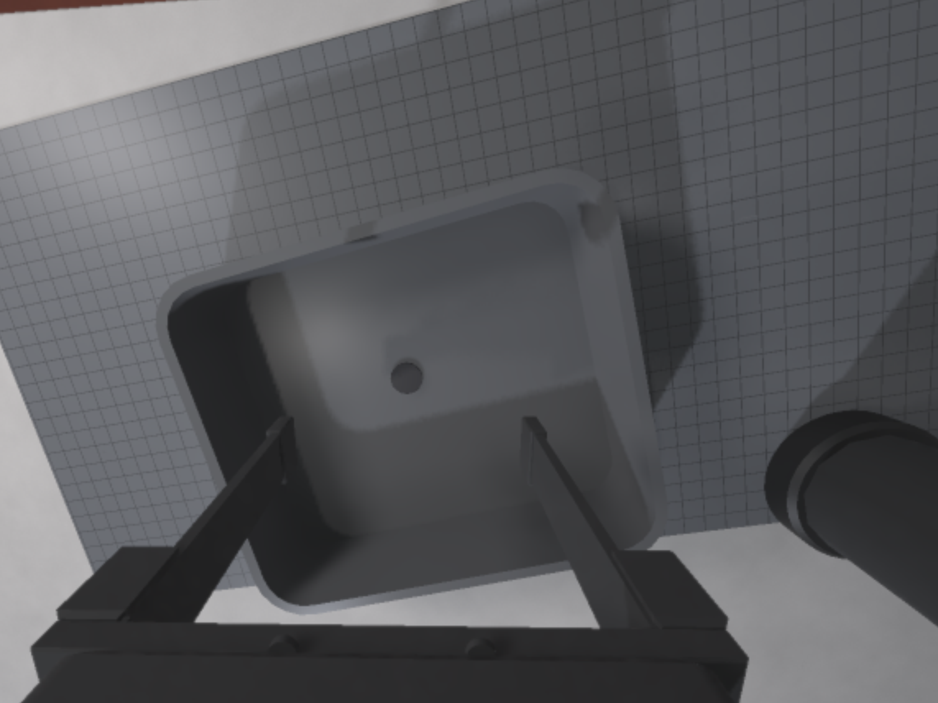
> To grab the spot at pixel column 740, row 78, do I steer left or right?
Right
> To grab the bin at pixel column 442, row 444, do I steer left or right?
Right
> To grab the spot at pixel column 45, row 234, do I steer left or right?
Left
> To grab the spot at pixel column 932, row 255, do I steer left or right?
Right
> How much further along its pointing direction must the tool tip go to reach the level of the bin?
~84 mm
